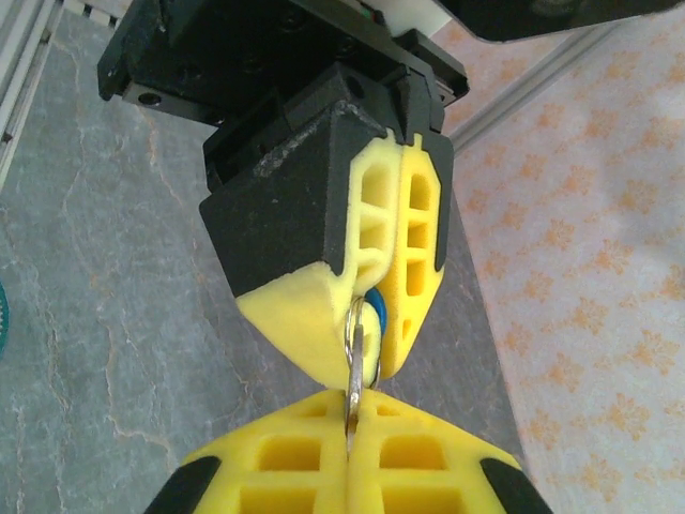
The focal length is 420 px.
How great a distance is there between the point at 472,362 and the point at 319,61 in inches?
25.35

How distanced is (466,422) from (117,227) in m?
0.521

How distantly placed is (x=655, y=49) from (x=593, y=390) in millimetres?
521

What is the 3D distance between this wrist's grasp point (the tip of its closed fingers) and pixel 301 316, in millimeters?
24

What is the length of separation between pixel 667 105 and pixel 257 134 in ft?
2.340

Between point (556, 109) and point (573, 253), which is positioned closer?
point (573, 253)

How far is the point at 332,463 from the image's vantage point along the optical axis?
0.064 metres

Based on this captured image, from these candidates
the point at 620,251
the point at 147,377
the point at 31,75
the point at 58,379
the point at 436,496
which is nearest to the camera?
the point at 436,496

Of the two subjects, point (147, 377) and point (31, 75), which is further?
point (31, 75)

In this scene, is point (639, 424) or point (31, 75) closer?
point (31, 75)

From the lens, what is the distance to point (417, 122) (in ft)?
0.368

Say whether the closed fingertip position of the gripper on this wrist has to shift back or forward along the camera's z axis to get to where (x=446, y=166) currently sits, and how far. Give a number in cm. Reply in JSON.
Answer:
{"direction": "forward", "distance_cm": 3.1}

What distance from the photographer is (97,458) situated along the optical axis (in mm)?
337

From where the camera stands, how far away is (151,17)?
91 millimetres

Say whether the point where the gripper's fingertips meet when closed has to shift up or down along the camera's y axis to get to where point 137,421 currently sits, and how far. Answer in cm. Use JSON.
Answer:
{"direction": "down", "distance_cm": 11.2}

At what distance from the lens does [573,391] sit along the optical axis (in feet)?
2.040

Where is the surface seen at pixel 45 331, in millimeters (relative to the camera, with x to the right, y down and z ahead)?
(-257, 66, 354)

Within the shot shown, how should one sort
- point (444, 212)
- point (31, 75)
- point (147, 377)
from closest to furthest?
point (444, 212)
point (147, 377)
point (31, 75)

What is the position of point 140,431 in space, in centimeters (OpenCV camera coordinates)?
(-18.0, 15.5, 36.2)

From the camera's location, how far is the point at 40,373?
1.113ft

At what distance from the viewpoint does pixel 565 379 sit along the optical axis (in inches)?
24.96

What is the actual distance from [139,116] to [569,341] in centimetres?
68.1

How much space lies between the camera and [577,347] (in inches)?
24.80

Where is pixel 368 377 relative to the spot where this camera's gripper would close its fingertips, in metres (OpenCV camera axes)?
(0.005, -0.004, 0.012)

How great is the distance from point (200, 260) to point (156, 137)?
16.7cm

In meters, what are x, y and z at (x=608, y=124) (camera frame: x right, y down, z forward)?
(0.419, -0.206, 0.664)

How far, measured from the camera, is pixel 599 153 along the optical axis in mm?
665
